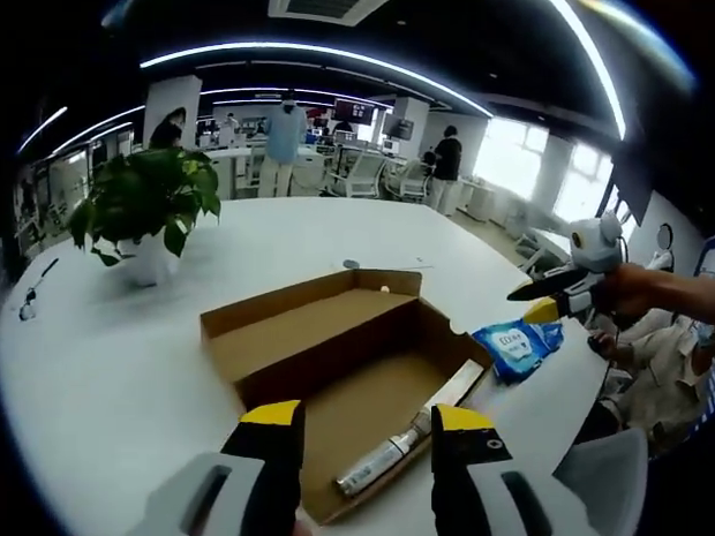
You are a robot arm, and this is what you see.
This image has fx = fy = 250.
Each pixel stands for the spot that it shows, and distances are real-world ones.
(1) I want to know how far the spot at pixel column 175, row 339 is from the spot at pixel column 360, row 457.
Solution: 333 mm
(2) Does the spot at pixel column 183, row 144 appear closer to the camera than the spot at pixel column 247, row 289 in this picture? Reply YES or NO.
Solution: NO
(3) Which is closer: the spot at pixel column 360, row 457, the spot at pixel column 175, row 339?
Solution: the spot at pixel column 360, row 457
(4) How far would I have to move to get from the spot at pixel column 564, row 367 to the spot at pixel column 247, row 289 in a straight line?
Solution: 726 mm
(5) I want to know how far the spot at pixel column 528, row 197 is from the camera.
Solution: 3610 mm
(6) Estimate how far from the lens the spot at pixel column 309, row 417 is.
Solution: 252 mm
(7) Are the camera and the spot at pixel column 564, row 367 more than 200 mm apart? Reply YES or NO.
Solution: YES
